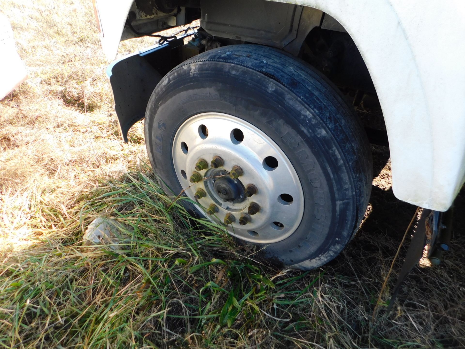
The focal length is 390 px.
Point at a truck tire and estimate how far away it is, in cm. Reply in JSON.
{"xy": [262, 151], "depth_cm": 152.3}
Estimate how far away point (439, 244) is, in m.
1.378
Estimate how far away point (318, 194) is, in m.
1.469
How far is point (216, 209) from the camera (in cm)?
178.1
